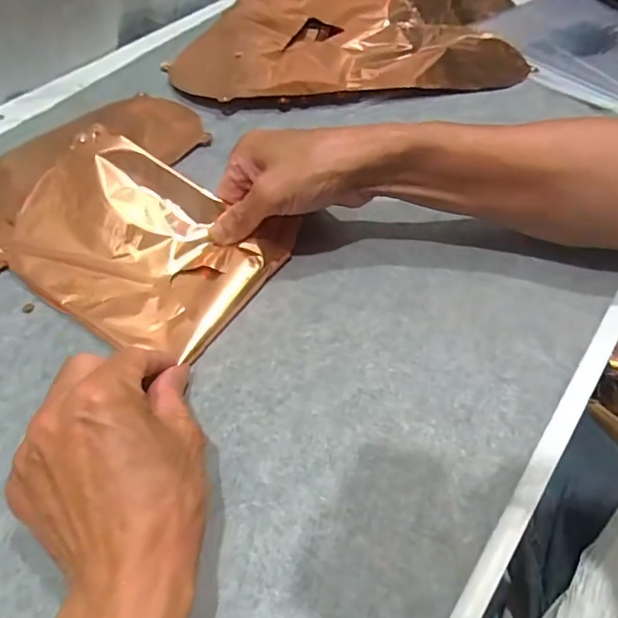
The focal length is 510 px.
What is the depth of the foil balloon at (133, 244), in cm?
36.5
